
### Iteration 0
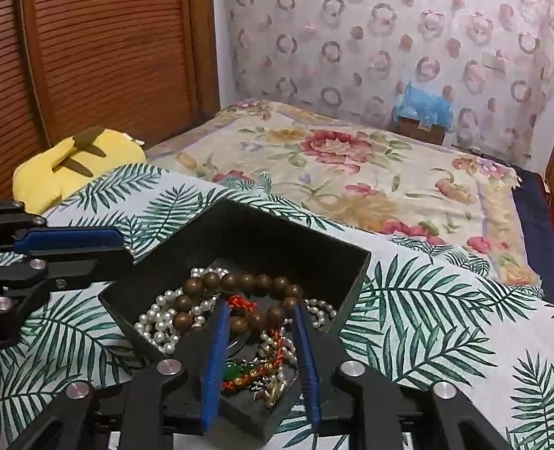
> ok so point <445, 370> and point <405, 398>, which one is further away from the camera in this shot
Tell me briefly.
Farther: point <445, 370>
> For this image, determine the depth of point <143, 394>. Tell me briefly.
About 0.062 m.
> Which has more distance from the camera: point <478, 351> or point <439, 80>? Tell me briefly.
Point <439, 80>.
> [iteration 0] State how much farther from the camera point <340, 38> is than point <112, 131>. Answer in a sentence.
Point <340, 38> is farther by 1.000 m.

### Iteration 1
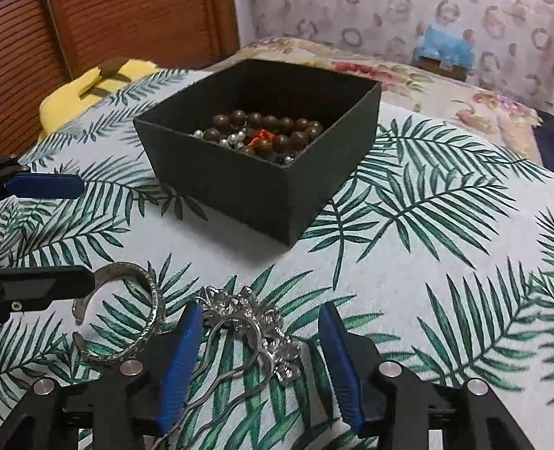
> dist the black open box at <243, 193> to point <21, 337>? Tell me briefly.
Around 0.175 m, point to point.
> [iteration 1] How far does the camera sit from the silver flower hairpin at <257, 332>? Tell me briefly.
Estimated at 0.127 m.

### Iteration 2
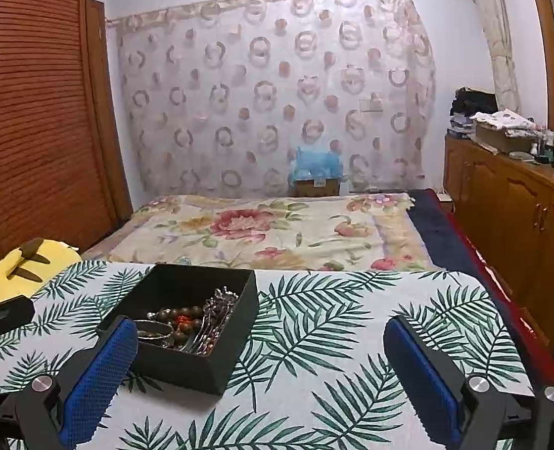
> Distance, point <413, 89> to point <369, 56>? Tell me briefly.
Looks like 0.382 m.
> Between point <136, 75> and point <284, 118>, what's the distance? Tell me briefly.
Just about 1.200 m.
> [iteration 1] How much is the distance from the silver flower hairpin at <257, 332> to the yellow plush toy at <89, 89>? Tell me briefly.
0.749 m or so.
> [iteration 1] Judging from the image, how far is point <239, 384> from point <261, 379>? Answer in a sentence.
My estimate is 0.010 m.
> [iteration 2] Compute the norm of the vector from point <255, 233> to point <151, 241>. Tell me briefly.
0.423 m or so.
